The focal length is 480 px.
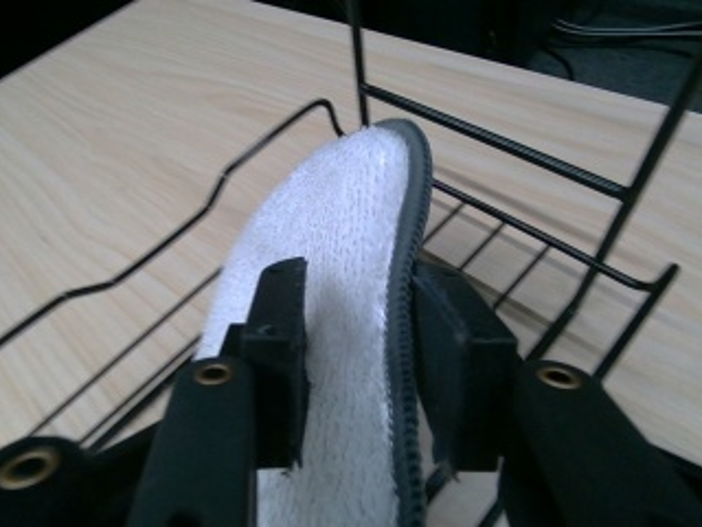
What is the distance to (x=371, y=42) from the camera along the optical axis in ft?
1.099

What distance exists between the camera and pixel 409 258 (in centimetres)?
9.7

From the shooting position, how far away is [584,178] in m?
0.148

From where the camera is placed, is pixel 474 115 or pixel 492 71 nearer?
pixel 474 115

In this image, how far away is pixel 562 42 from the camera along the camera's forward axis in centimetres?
142.3

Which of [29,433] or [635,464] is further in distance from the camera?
[29,433]

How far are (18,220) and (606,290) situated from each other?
0.311m

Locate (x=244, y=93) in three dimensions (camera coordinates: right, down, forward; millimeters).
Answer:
(-72, -115, 317)

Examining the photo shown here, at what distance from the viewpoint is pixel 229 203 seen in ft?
0.836

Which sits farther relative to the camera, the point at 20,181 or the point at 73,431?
the point at 20,181

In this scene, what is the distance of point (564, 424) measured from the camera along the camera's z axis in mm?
60

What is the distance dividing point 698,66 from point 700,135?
0.155 metres

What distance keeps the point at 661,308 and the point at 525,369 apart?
150 millimetres

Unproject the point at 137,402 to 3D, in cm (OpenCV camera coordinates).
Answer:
(-8.9, 5.8, 19.2)

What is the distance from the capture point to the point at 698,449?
16.0cm

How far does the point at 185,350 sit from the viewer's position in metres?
0.203

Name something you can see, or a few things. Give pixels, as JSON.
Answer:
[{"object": "slipper", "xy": [341, 273]}, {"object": "wire rack", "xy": [119, 282]}]
